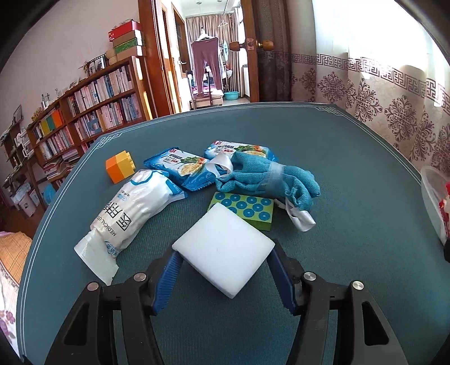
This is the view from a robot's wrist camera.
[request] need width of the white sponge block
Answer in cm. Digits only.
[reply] 4.9
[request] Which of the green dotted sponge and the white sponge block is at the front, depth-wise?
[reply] white sponge block
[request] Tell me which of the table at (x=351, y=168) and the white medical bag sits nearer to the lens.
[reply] white medical bag
